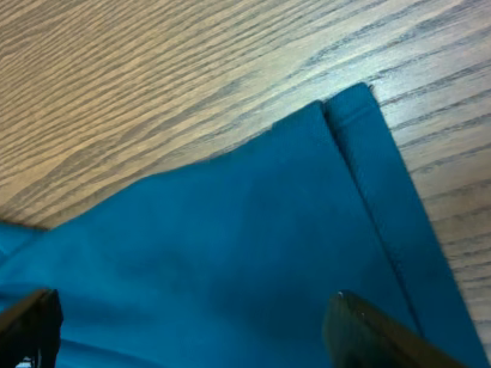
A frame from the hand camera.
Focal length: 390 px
Question: How far must the fingertips go to be at the blue cloth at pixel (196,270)? Report lengths in meters.
Answer: 0.107 metres

